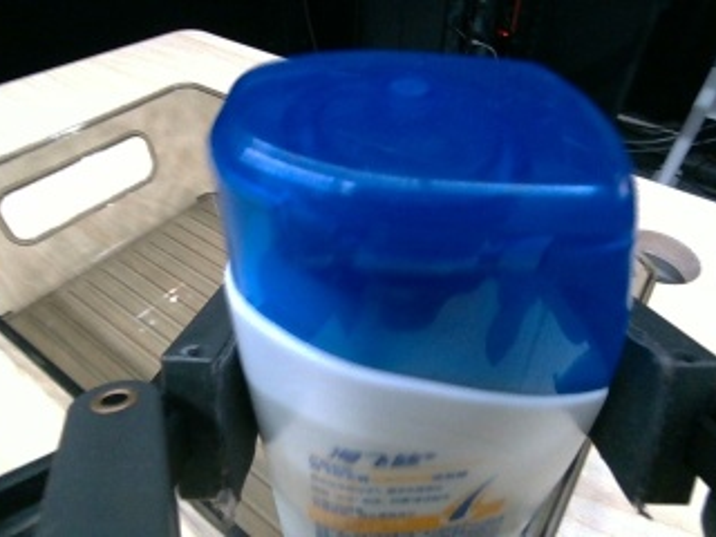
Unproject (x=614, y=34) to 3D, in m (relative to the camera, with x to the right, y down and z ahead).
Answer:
(0.611, -0.557, 1.137)

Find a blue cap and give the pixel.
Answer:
[421,211]

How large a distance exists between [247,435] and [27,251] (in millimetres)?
227

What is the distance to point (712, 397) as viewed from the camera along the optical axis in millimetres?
66

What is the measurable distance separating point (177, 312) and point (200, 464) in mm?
198

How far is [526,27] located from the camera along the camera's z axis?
4.376 ft

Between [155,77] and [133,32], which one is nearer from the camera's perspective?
[155,77]

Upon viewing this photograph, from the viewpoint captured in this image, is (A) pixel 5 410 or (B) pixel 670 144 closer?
(A) pixel 5 410

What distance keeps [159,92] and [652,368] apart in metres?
0.277

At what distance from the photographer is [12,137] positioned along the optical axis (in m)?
0.392

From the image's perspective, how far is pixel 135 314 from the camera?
0.255m

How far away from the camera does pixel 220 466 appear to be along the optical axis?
0.236ft

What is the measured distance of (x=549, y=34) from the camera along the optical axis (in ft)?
4.198

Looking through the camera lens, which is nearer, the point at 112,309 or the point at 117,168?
the point at 112,309

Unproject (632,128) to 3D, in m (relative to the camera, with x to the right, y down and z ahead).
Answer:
(0.960, -0.490, 1.672)

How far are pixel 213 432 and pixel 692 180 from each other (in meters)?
1.765

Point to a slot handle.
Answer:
(74,186)

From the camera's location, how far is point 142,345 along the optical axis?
242 mm

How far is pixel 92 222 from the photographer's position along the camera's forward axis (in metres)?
0.270
